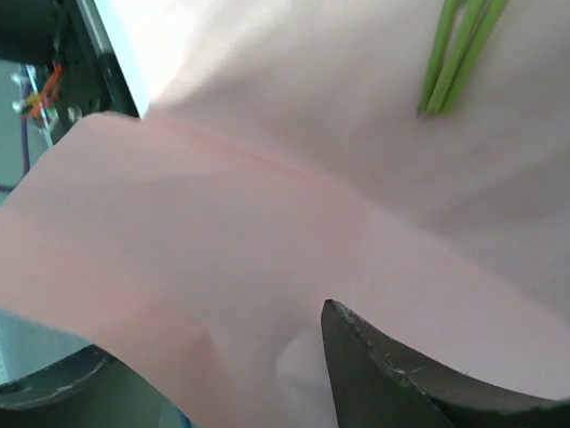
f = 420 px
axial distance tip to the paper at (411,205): 5 centimetres.
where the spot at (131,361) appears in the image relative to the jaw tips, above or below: Below.
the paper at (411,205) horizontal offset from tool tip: Right: 7 centimetres.
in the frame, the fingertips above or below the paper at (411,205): Below.
